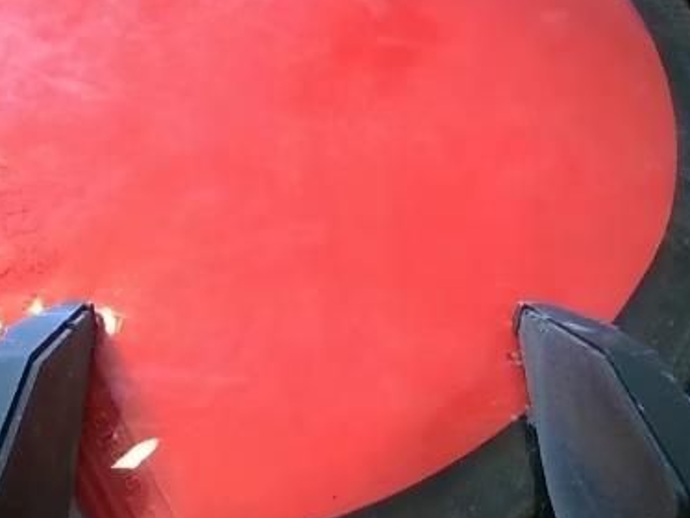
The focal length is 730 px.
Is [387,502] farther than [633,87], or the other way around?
[633,87]

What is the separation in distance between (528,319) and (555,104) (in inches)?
2.10

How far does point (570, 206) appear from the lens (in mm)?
143

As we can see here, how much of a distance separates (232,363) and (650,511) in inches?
2.56

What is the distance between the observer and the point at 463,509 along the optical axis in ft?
0.38

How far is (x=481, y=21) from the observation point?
6.24 inches

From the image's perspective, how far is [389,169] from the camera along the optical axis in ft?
0.46

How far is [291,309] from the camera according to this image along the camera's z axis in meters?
0.12

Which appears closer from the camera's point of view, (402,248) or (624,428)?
(624,428)

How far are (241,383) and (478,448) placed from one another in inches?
1.56

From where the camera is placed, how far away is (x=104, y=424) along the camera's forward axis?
0.11m

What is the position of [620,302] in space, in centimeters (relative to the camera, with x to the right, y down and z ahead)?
(4.8, 0.8, 13.6)

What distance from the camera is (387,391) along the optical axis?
122 millimetres

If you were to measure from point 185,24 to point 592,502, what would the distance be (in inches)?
4.46

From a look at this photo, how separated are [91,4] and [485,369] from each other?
4.15 inches

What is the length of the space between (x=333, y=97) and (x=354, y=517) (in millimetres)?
78

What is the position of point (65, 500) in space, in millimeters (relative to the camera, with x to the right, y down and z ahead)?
(-39, 34, 96)

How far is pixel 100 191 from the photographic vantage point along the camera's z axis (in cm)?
12.8

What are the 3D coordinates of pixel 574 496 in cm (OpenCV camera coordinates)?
(3.0, 3.1, 9.8)

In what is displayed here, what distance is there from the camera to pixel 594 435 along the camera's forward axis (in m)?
0.10

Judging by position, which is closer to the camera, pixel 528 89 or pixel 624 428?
pixel 624 428
